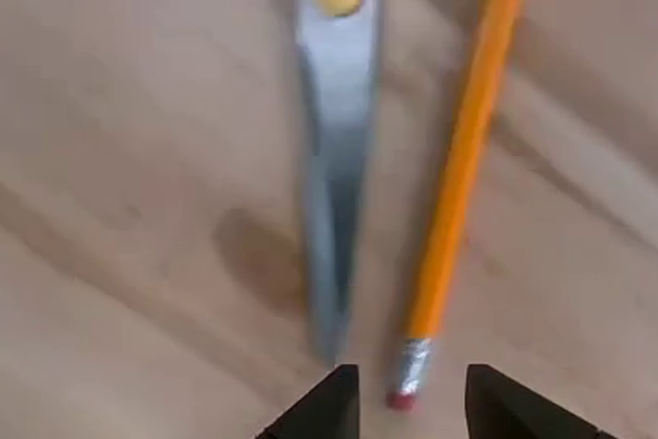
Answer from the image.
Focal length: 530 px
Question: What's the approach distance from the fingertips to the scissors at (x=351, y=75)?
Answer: Still 1.9cm.

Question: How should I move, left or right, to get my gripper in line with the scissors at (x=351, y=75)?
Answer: The scissors at (x=351, y=75)? left.

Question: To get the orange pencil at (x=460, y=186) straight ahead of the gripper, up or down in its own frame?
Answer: Shift up.

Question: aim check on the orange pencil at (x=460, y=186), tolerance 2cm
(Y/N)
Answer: N.

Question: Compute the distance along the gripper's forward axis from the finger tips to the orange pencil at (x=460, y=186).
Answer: Estimated 1.4cm.

